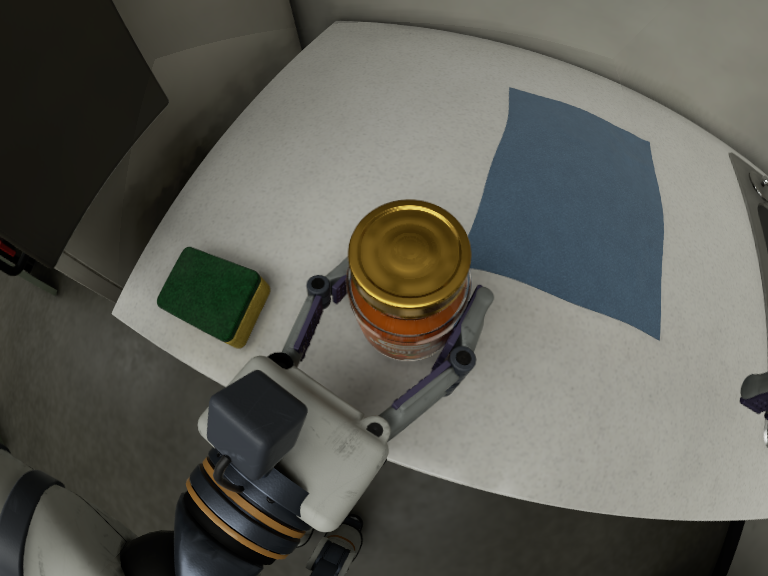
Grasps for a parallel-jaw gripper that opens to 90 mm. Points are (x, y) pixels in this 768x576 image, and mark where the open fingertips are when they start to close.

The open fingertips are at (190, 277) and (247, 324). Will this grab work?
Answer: No

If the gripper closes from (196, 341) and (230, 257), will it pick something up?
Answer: Yes

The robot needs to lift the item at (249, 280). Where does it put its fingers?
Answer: [[196, 341], [237, 258]]

